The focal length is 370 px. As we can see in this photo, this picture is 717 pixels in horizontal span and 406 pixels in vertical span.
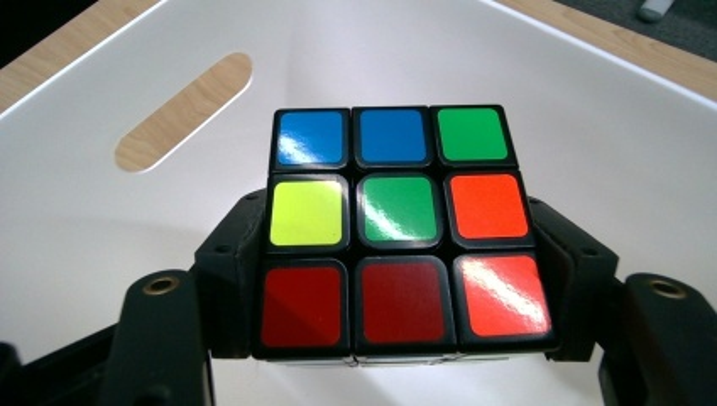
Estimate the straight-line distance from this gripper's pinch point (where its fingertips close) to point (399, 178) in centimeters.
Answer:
3.3

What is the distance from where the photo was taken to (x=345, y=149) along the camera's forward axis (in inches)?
3.33

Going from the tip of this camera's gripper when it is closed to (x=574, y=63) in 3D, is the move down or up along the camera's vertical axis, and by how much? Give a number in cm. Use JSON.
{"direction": "up", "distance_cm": 5.5}

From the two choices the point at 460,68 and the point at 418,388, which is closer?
the point at 460,68

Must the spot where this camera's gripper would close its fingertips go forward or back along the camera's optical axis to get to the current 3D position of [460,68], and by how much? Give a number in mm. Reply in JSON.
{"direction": "forward", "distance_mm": 49}

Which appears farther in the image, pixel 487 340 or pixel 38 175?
pixel 38 175

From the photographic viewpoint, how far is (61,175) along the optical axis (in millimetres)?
151

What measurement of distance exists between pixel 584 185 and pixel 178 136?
28.8 centimetres

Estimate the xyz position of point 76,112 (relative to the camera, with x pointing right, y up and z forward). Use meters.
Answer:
(-0.109, 0.035, 0.142)

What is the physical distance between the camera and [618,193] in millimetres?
149

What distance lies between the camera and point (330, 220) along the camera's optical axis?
7.8cm

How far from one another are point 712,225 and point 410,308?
0.433ft

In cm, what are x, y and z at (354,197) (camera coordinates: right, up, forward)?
(-0.1, 0.1, 8.2)

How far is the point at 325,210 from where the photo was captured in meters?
0.08

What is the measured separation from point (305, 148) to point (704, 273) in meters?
0.17

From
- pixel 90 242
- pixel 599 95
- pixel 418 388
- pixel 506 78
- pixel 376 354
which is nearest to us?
pixel 376 354

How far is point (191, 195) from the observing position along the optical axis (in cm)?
21.6

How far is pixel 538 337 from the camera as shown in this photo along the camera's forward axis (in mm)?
68

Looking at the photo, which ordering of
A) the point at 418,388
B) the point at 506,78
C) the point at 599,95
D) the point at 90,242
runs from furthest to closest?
the point at 418,388
the point at 90,242
the point at 506,78
the point at 599,95

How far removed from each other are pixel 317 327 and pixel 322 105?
0.621 ft

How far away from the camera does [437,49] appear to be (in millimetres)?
163

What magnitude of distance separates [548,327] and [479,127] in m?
0.04

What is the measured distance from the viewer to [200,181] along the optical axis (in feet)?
0.71

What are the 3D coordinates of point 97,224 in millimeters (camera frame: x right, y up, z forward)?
(-124, -10, 174)

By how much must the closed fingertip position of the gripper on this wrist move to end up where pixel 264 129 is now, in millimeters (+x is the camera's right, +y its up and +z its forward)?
(-68, 53, 120)

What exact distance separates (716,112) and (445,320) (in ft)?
0.36

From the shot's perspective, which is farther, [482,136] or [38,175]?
[38,175]
